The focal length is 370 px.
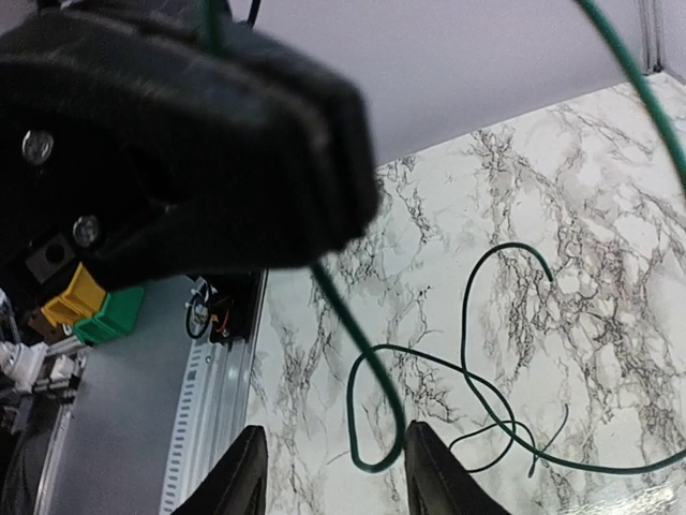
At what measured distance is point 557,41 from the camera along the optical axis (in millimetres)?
441

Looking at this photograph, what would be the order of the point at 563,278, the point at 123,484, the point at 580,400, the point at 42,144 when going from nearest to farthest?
the point at 42,144 → the point at 580,400 → the point at 563,278 → the point at 123,484

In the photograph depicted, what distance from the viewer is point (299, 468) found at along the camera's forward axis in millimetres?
318

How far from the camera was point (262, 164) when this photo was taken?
2.8cm

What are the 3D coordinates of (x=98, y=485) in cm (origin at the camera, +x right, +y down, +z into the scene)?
(-37.2, 36.3, 42.2)

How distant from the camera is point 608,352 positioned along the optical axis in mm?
244

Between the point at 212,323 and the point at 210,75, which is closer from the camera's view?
the point at 210,75

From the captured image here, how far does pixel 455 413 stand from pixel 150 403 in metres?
0.436

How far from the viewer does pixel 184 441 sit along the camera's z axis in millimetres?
405

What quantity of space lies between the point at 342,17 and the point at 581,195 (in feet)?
1.291

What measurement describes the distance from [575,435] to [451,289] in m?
0.190

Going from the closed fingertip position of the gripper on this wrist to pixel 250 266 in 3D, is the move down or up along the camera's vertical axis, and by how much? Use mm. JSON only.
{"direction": "up", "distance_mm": 51}

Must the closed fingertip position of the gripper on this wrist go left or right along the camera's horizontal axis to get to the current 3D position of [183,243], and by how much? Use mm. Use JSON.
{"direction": "left", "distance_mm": 21}

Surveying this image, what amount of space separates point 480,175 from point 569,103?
20.1 cm

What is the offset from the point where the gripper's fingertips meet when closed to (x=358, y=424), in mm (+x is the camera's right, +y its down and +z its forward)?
(22, 107, 229)

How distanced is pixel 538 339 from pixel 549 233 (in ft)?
0.398

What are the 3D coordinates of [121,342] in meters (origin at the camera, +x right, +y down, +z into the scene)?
(-0.414, 0.171, 0.627)

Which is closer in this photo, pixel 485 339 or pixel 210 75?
pixel 210 75

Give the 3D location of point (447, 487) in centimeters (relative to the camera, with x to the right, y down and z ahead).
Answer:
(2.3, 4.7, 6.2)

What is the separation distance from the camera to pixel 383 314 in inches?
15.32

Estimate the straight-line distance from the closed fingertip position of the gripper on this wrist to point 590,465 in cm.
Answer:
24.3

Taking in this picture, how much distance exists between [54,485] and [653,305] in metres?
0.937

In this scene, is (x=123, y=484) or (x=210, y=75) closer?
(x=210, y=75)

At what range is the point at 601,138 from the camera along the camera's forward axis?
374 mm

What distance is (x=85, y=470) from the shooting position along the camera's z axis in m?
0.457

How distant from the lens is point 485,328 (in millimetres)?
321

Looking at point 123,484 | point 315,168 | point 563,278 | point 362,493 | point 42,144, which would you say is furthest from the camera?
point 123,484
